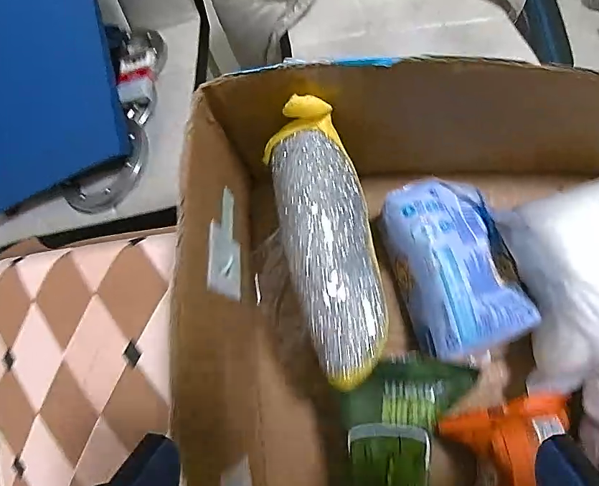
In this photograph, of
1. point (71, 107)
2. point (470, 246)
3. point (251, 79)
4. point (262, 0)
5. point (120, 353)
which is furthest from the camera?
point (262, 0)

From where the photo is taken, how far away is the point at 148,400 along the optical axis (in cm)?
25.4

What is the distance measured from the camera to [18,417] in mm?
260

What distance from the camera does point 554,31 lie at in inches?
38.49

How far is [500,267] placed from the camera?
0.234 m

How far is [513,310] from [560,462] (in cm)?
13.5

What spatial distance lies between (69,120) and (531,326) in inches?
25.23

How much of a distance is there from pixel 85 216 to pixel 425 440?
610mm

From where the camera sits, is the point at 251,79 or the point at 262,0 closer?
the point at 251,79

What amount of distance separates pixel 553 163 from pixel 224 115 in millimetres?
195

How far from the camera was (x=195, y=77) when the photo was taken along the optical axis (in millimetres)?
677

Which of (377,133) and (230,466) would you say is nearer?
(230,466)

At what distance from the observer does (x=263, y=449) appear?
23.0 centimetres

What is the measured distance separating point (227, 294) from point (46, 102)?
0.554m

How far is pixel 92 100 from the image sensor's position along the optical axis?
575 mm

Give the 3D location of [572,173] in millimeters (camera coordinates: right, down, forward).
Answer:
(178, -52, 251)

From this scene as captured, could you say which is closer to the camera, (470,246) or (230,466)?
(230,466)

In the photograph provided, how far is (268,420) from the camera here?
0.235m

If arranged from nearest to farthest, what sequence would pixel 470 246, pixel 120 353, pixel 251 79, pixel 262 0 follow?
pixel 251 79 < pixel 470 246 < pixel 120 353 < pixel 262 0

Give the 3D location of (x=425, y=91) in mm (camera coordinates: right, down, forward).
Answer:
(53, -69, 183)

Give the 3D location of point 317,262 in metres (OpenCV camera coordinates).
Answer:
(0.007, 0.008, 0.183)

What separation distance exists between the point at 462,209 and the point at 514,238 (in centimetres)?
3.2

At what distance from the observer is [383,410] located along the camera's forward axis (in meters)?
0.186
